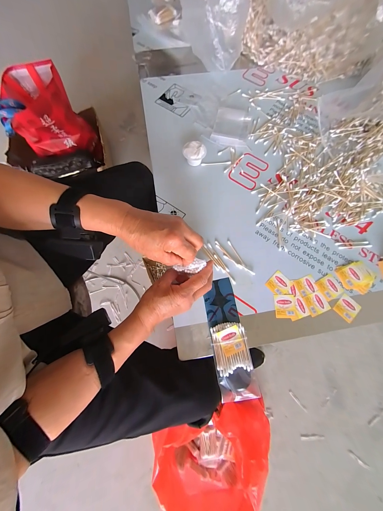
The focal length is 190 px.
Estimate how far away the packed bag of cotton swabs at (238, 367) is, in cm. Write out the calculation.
Edges: (227, 322), (242, 400)
Physical size ≈ 14.3 cm
Size in the image = sqrt((242 - 227)^2 + (400 - 322)^2) = 79 px
Depth = focal length * physical size / size in the image = 190 * 14.3 / 79 = 34.4 cm
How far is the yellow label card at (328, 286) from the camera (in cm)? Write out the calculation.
Edges: (322, 277), (338, 298)
Physical size ≈ 5.3 cm
Size in the image = sqrt((338 - 322)^2 + (298 - 277)^2) = 26 px
Depth = focal length * physical size / size in the image = 190 * 5.3 / 26 = 38.7 cm
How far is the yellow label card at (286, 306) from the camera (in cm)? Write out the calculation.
Edges: (286, 295), (286, 318)
Physical size ≈ 4.6 cm
Size in the image = 318 - 295 = 23 px
Depth = focal length * physical size / size in the image = 190 * 4.6 / 23 = 38.0 cm
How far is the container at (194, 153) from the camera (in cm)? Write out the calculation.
Edges: (194, 140), (194, 166)
Physical size ≈ 6.0 cm
Size in the image = 166 - 140 = 26 px
Depth = focal length * physical size / size in the image = 190 * 6.0 / 26 = 43.8 cm
